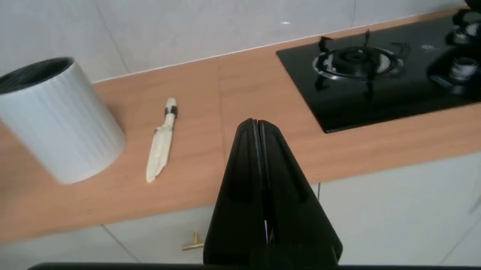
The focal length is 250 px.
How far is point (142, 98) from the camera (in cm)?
65.9
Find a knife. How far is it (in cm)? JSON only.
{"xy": [161, 142], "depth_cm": 47.8}
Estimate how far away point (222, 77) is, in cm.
67.5
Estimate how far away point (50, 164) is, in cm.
41.1
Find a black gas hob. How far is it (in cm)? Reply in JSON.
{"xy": [376, 67], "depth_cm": 55.1}
